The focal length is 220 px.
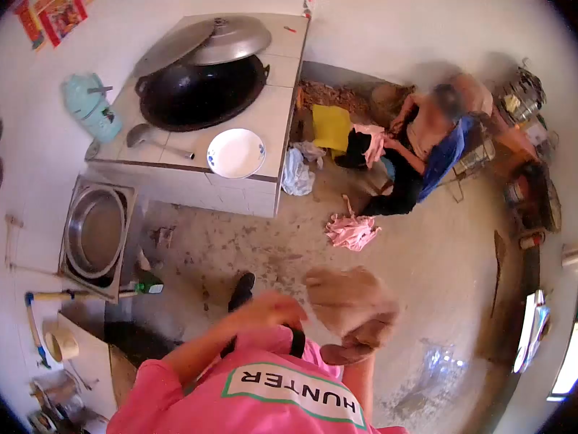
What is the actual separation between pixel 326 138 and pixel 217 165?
1.025 metres

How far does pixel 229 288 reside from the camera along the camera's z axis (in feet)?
3.987

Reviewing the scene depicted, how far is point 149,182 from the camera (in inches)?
45.80

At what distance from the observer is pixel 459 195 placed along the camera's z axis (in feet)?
4.456

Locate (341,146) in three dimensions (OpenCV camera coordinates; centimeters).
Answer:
(37.1, -49.2, 148.6)

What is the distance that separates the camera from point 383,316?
1.019 feet

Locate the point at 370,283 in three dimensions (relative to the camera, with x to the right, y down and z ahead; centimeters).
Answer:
(12.3, 10.1, 30.9)

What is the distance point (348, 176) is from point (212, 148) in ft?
3.308

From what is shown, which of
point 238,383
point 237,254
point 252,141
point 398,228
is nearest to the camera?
point 238,383

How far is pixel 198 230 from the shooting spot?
127.9 centimetres

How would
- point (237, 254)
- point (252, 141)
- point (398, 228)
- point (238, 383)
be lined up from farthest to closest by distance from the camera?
point (398, 228)
point (237, 254)
point (252, 141)
point (238, 383)

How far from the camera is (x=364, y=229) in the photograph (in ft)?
4.307

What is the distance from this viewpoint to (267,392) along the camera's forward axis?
0.208 meters

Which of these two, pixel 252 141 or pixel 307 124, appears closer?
pixel 252 141

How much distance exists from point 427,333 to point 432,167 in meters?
1.111

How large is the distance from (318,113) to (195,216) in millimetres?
1124

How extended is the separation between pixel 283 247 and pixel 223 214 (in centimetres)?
40.9

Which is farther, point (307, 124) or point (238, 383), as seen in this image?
point (307, 124)

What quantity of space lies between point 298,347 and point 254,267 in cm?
85.6

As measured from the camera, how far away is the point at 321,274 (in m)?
0.364

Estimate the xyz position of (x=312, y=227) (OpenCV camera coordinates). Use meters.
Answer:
(0.143, 0.063, 1.330)

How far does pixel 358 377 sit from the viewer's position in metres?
0.333
